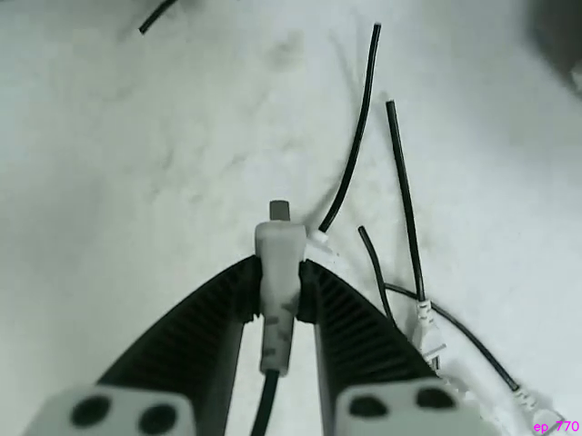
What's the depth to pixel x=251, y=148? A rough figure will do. about 0.27 meters
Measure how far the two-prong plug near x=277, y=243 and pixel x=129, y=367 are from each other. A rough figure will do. about 0.06 meters
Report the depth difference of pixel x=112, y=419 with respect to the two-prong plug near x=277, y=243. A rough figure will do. about -0.06 meters
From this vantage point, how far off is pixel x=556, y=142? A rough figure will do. about 0.28 meters
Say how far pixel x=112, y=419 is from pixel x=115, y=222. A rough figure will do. about 0.21 meters
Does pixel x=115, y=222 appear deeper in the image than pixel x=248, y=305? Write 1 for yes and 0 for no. 1
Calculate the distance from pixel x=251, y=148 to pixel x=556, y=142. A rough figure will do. about 0.21 meters
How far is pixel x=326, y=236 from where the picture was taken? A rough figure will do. about 0.27 meters
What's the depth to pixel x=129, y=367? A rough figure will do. about 0.09 meters
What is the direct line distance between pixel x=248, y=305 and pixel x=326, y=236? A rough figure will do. about 0.15 meters
